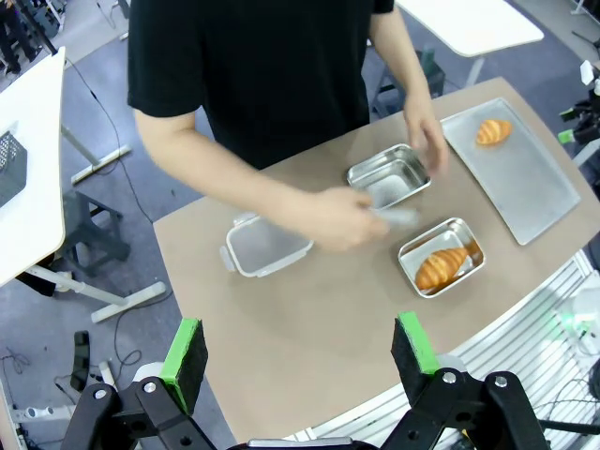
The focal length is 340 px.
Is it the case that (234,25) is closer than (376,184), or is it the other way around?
(234,25)

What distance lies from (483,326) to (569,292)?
434 mm

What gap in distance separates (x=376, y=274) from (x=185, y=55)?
581 mm

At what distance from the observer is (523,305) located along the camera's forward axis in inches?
31.52

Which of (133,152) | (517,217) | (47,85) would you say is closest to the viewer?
(517,217)

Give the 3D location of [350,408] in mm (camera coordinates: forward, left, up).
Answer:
(639, -105, -372)

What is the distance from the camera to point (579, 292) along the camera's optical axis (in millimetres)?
778

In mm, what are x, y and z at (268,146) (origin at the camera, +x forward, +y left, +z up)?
(832, 78, 209)

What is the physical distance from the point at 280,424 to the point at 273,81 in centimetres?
70.1

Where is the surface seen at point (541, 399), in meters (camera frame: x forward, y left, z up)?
(0.701, -0.685, -0.481)

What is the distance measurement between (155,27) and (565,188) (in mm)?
1080

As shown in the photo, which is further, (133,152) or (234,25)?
(133,152)

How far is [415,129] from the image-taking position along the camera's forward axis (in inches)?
26.76

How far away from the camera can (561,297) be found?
2.619 ft

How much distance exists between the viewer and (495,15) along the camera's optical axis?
109.0 centimetres

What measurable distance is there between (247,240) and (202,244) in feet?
0.37

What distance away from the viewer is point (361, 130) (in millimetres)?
879

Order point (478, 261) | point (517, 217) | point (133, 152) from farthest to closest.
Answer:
point (133, 152), point (517, 217), point (478, 261)

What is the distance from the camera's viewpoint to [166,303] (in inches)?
65.42

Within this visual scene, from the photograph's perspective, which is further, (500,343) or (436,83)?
(436,83)

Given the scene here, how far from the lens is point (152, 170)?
76.81 inches

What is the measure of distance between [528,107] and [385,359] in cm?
91.5

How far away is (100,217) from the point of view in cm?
185.5
